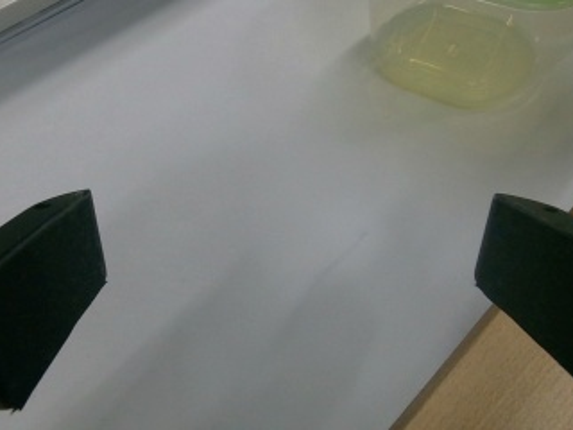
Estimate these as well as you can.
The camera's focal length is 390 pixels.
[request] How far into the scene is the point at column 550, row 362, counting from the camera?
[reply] It's roughly 12.0 cm from the lens.
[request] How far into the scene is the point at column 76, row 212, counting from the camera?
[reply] It's roughly 7.6 cm from the lens.
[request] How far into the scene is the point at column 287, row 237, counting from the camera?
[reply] It's roughly 14.0 cm from the lens.
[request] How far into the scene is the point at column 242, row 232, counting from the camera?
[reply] It's roughly 14.0 cm from the lens.
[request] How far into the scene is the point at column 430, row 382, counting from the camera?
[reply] It's roughly 11.7 cm from the lens.
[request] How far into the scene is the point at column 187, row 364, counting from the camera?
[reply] It's roughly 11.7 cm from the lens.
